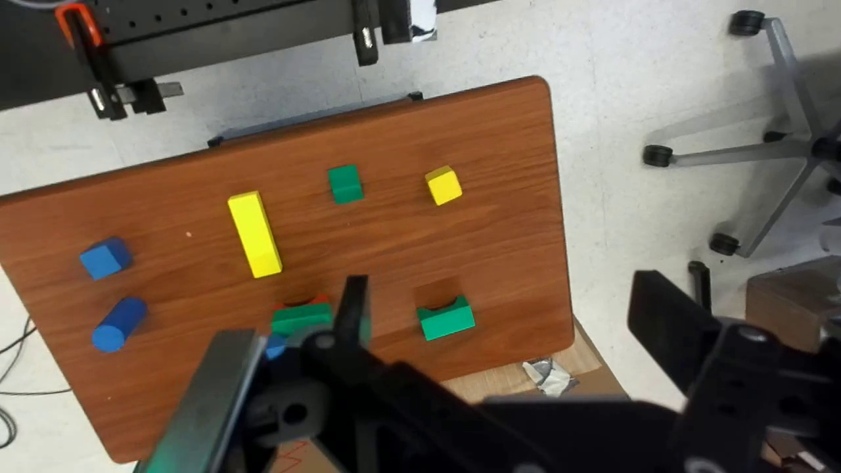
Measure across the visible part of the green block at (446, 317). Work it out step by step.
Physical size ≈ 6.1 cm
Edges: (421, 325), (471, 310)
Size in the image = √((471 - 421)² + (325 - 310)²) = 52 px
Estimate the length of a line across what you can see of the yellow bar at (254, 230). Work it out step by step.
Physical size ≈ 9.0 cm
Edges: (242, 194), (269, 274)
Size in the image = √((269 - 242)² + (274 - 194)²) = 84 px
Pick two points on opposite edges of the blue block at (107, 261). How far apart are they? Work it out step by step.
Physical size ≈ 3.3 cm
Edges: (99, 242), (112, 273)
Size in the image = √((112 - 99)² + (273 - 242)²) = 34 px
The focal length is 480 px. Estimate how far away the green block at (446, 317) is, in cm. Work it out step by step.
Distance from the camera = focal length · physical size / size in the image = 480 · 6.1 / 52 = 56.3 cm
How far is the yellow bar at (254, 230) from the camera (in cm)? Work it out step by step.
Distance from the camera = focal length · physical size / size in the image = 480 · 9.0 / 84 = 51.4 cm
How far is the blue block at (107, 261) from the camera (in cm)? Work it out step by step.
Distance from the camera = focal length · physical size / size in the image = 480 · 3.3 / 34 = 46.6 cm
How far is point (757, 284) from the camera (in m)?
1.595
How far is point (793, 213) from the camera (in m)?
1.557
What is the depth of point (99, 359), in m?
0.542
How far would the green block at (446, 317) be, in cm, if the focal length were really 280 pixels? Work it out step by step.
Distance from the camera = focal length · physical size / size in the image = 280 · 6.1 / 52 = 32.8 cm
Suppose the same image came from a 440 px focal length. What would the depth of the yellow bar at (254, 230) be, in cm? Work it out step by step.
Distance from the camera = focal length · physical size / size in the image = 440 · 9.0 / 84 = 47.1 cm
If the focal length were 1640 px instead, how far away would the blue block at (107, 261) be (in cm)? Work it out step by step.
Distance from the camera = focal length · physical size / size in the image = 1640 · 3.3 / 34 = 159.2 cm
